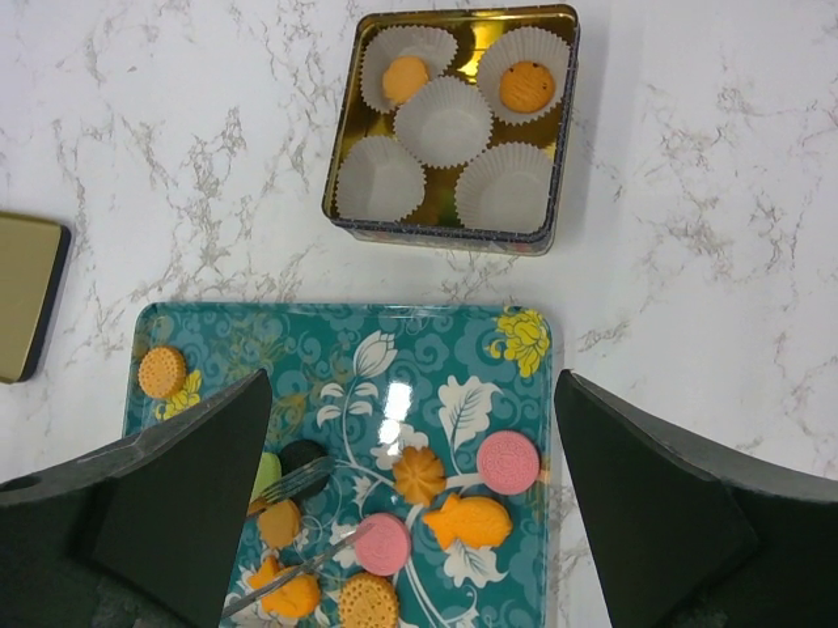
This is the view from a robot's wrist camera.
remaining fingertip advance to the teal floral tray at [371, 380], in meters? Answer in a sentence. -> Moving straight along its axis, the tool tip reaches the level of the teal floral tray at [371, 380] after 0.146m.
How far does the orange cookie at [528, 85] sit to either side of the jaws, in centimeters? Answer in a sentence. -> Seen from the wrist camera, the orange cookie at [528, 85] is offset from the fingertips by 9.0cm to the right.
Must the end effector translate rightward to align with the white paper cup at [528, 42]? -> yes
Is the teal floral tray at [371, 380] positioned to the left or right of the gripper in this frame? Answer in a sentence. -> The side of the gripper that the teal floral tray at [371, 380] is on is the left.
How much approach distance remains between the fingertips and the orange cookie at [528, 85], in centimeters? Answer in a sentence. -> The approach-axis offset between the TCP and the orange cookie at [528, 85] is 30.8cm.
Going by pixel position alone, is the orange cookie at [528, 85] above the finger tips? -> Yes.
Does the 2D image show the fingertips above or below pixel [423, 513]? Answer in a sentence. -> The fingertips appear above pixel [423, 513] in the 2D image.
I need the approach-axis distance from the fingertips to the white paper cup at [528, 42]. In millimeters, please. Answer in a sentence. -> The white paper cup at [528, 42] lies ahead of the gripper tips, along the gripper axis, by 323mm.
